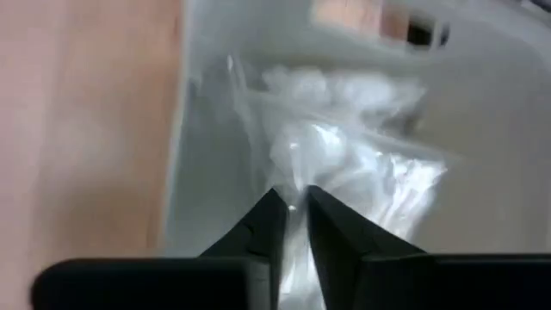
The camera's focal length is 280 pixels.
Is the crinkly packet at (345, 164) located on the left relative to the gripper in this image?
No.
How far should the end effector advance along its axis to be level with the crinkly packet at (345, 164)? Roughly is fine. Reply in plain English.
The gripper's remaining advance to be level with the crinkly packet at (345, 164) is 1 inch.
